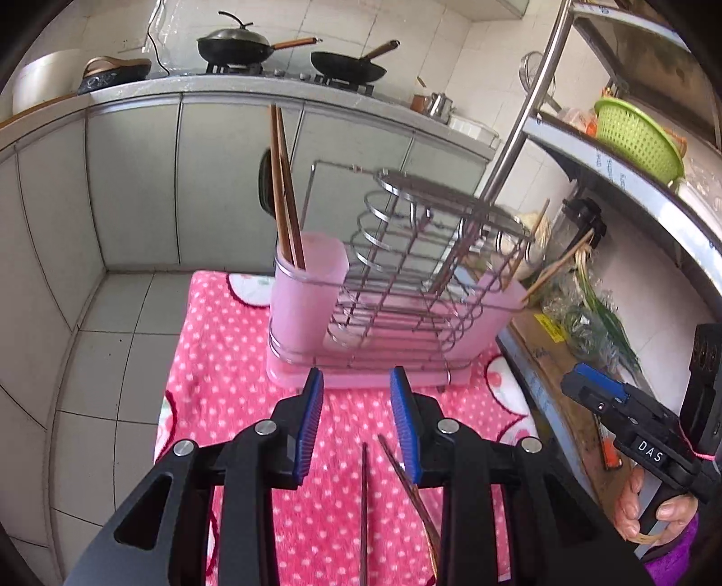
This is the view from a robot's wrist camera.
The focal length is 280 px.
distance from camera to point <286, 115>, in m?
0.685 metres
How much further from the camera does point <179, 241> appear to be than point <224, 390>, in m?
0.599 metres
I'd like the distance from the camera to point <297, 392>. Measure in m.
0.306 metres
Distance of point <358, 469> from the lens, in m?
0.256 metres
